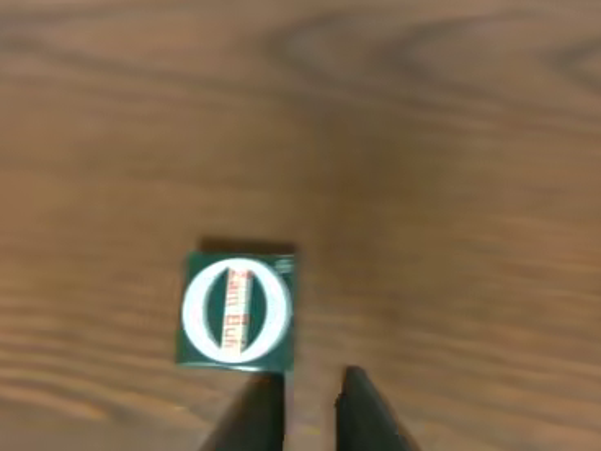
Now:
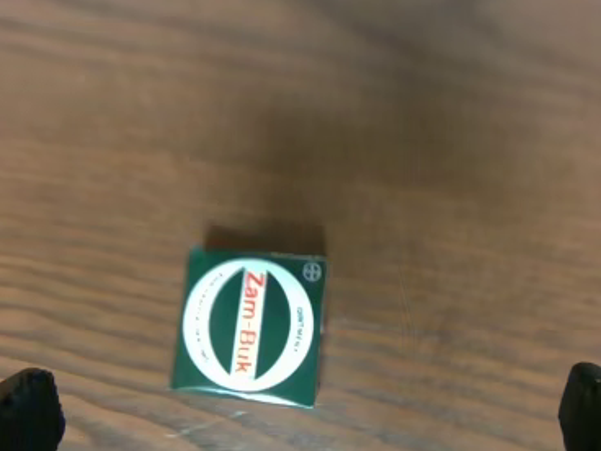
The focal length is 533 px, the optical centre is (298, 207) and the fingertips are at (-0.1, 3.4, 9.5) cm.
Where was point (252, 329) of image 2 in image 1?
[236, 313]
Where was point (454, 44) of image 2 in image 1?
[394, 84]
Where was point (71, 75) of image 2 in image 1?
[81, 121]
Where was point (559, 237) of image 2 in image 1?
[481, 232]
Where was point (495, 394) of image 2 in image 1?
[434, 359]
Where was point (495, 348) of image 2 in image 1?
[433, 323]
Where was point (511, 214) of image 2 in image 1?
[443, 216]
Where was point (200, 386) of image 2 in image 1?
[198, 362]
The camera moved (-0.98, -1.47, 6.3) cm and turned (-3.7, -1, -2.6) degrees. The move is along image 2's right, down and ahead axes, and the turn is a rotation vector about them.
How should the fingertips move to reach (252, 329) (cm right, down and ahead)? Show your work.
Same point in image 1: (236, 313)
Lens distortion: small
With the camera's turn undone = (236, 313) rotated by (3.7, 1, 2.6) degrees = (242, 275)
Shift in y = 275 - 329 = -54 px
Pixels from centre = 275 - 207 = 68 px
Depth = (focal length · move down - pixels from centre · move ahead) / shift = (533 · (-1.47) - 68 · 6.3) / (-54) = (-783.51 - 428.4) / (-54) = -1211.91 / (-54) = 22.4 cm
Right of the camera = (x - centre x) · depth / focal length = (252 - 298) · 22.4 / 533 = -1.9 cm
Down from the camera = (y - centre y) · depth / focal length = (329 - 207) · 22.4 / 533 = 5.1 cm
From the fingertips = (right, down, depth) - fingertips = (-1.9, 5.1, 22.4) - (-0.1, 3.4, 9.5) = (-1.8, 1.7, 12.9) cm
Between the fingers? no
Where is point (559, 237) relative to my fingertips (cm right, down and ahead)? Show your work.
Same point in image 1: (481, 232)
Lens distortion: small
With the camera's turn undone = (481, 232) rotated by (3.7, 1, 2.6) degrees = (491, 206)
Shift in x = 491 - 559 = -68 px
Pixels from centre = 491 - 298 = 193 px
Depth = (focal length · move right - pixels from centre · move ahead) / shift = (533 · (-0.98) - 193 · 6.3) / (-68) = (-522.34 - 1215.9) / (-68) = -1738.24 / (-68) = 25.6 cm
Right of the camera ≈ 12.7 cm
Down from the camera ≈ 1.5 cm
From the fingertips = (right, down, depth) - fingertips = (12.7, 1.5, 25.6) - (-0.1, 3.4, 9.5) = (12.8, -1.9, 16.1) cm
Between the fingers? no
